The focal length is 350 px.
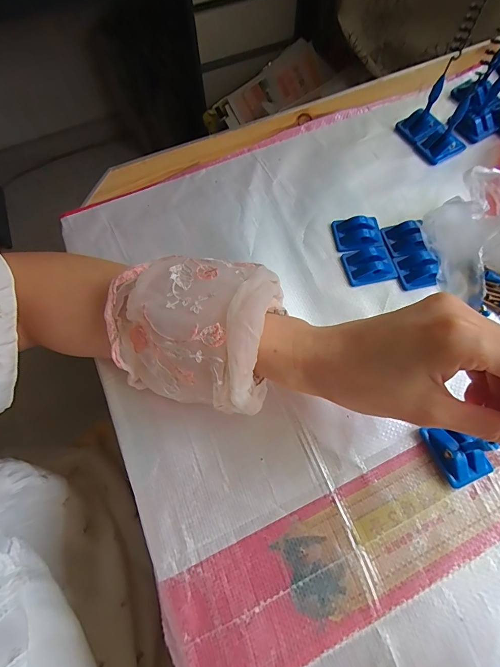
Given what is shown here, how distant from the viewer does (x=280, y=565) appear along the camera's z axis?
0.239 metres

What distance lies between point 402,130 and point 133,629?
609mm

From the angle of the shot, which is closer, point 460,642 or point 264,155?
point 460,642

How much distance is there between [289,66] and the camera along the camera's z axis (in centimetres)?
101.5

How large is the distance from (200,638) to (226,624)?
1.8 cm

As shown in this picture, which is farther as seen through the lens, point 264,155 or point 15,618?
point 264,155

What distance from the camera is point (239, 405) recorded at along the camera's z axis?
23.0 cm

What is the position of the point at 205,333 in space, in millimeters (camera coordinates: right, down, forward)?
(-27, -1, 208)

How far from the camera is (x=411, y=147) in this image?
0.378 metres

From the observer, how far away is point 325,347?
0.692 ft

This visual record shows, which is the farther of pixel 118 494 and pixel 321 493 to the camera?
pixel 118 494

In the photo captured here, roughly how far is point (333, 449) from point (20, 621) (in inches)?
10.61

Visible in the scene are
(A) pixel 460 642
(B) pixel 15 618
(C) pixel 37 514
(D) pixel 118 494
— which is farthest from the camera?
(D) pixel 118 494

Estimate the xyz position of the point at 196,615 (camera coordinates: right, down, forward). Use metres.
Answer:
(-0.034, 0.178, 0.231)

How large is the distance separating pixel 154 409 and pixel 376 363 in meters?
0.173

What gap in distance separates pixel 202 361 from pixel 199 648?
0.583 feet

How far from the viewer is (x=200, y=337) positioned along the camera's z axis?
8.18 inches

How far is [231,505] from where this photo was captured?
0.251 meters

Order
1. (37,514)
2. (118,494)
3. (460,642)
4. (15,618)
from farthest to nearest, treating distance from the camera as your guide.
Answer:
(118,494) → (37,514) → (15,618) → (460,642)

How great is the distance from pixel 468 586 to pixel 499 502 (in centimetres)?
5.9

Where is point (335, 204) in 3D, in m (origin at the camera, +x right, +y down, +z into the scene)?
(0.086, -0.131, 0.344)

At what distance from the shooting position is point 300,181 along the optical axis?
356mm

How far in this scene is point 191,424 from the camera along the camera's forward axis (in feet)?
0.885
